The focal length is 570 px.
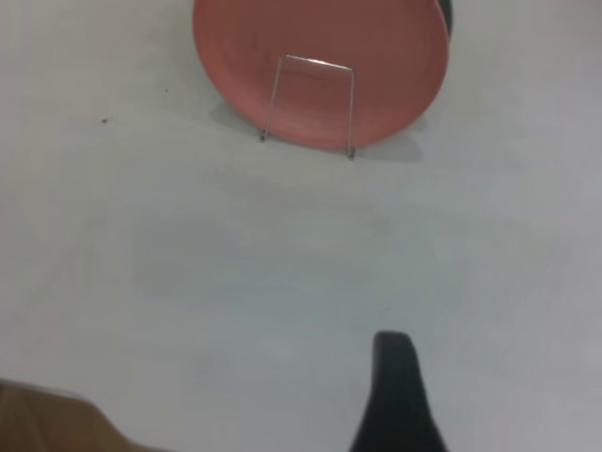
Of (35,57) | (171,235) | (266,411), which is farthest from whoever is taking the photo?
(35,57)

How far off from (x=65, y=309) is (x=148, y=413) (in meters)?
0.106

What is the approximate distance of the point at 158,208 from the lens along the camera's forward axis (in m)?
0.490

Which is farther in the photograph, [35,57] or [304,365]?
[35,57]

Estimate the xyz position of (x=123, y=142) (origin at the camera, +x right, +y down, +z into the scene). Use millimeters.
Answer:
(-157, -80, 524)

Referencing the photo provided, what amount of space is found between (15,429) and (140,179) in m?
0.219

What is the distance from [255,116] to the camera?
1.733 feet

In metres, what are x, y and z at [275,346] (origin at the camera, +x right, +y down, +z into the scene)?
(-0.016, 0.088, 0.434)

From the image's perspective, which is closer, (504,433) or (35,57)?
(504,433)

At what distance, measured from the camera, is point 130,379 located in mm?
417

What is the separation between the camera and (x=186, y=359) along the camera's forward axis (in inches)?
16.77

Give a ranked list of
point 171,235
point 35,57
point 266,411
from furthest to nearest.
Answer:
1. point 35,57
2. point 171,235
3. point 266,411

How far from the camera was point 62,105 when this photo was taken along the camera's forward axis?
1.776ft

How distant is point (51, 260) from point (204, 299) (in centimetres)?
12.8

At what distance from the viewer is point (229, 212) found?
19.38 inches

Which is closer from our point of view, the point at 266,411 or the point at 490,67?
the point at 266,411

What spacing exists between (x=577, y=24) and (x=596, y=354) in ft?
1.251

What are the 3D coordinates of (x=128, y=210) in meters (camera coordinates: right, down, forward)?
(-0.142, -0.017, 0.488)

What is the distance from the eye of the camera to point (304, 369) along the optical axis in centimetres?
42.6

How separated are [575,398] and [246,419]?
0.792 feet

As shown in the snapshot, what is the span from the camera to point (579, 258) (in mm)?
487

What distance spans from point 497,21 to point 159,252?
0.444 metres

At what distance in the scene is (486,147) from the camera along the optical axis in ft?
1.779
